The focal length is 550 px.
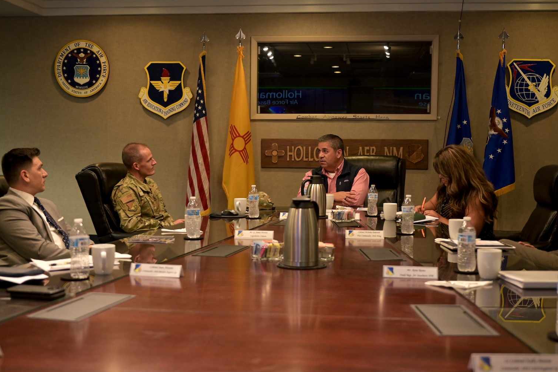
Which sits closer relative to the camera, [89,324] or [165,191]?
[89,324]

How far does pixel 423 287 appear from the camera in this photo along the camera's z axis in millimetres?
1648

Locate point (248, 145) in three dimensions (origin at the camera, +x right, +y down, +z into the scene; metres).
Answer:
(-0.32, -0.43, 5.90)

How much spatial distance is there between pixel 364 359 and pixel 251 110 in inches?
202

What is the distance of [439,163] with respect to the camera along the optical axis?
331 centimetres

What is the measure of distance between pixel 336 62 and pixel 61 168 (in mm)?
3295

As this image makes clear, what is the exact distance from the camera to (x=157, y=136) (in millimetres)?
6140

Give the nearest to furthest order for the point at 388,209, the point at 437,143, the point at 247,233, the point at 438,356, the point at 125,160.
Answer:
the point at 438,356 < the point at 247,233 < the point at 388,209 < the point at 125,160 < the point at 437,143

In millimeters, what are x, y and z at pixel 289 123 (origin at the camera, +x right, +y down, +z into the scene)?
(110, -674, 5985)

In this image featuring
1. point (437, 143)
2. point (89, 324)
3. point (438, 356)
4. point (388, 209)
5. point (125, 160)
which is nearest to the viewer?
point (438, 356)

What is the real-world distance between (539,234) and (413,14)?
9.96 ft

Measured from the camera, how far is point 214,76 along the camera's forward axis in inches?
238

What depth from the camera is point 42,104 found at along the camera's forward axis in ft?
20.6

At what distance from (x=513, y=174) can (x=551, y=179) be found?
6.55ft

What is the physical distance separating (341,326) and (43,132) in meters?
5.81

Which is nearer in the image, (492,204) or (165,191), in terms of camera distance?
(492,204)

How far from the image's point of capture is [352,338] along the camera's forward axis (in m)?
1.18

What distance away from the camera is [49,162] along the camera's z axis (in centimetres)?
629

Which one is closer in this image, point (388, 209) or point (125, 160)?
point (388, 209)

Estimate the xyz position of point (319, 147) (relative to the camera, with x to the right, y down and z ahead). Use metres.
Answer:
(0.35, -0.33, 4.71)

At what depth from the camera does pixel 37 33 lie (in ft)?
20.4

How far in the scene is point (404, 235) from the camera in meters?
2.84

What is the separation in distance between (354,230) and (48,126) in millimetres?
4705
